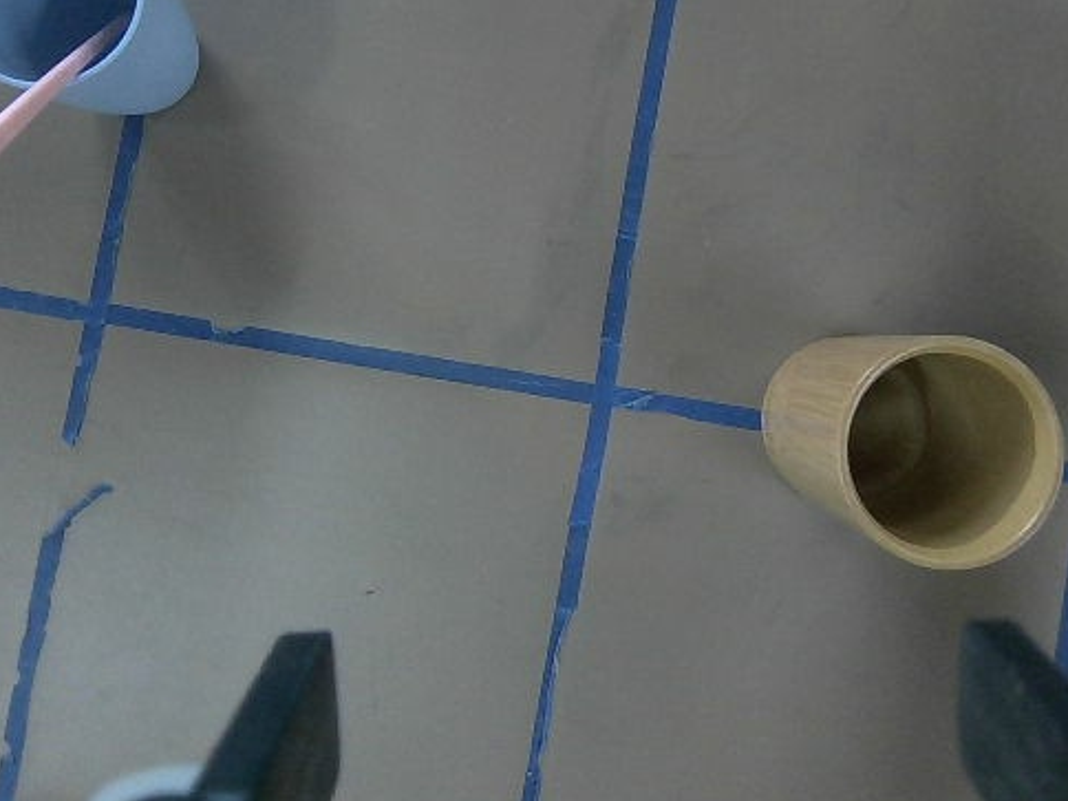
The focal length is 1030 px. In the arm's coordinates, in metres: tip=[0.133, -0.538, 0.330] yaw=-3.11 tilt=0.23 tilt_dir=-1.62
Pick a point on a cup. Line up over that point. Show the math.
Cup: pixel (925, 442)
Going straight down, the gripper lands at: (583, 479)
Offset right in the image ~ 0.157 m
Offset up in the image ~ 0.014 m
Image right, in the arm's axes = (cos(yaw), sin(yaw)) = (cos(-3.11), sin(-3.11)) = (-1.000, -0.032)
Image up, in the arm's axes = (-sin(yaw), cos(yaw)) = (0.032, -1.000)
Move = offset right * image right + offset up * image up = 0.157 * (-1.000, -0.032) + 0.014 * (0.032, -1.000) = (-0.157, -0.019) m
Goal = tip + move = (0.133, -0.538) + (-0.157, -0.019) = (-0.024, -0.557) m
Distance to move = sqrt((-0.157)**2 + (-0.019)**2) = 0.158 m
Lined up before the move (within 0.02 m)? 0.158 >= 0.02, so no
